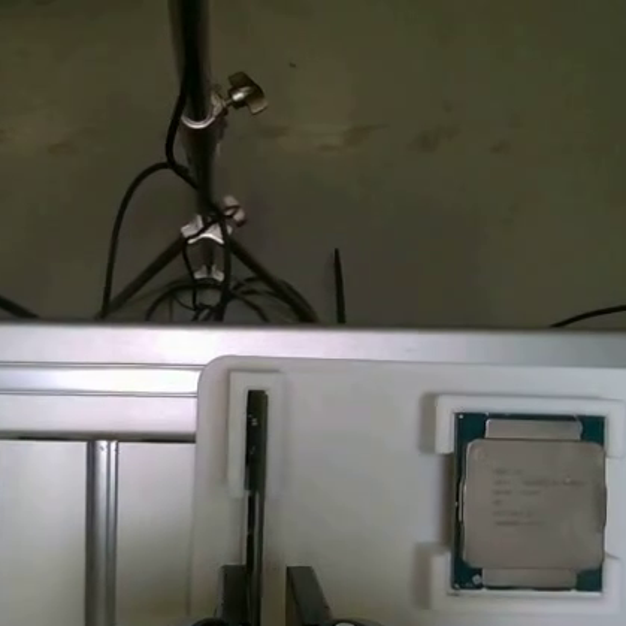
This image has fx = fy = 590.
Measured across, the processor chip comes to four centimetres.
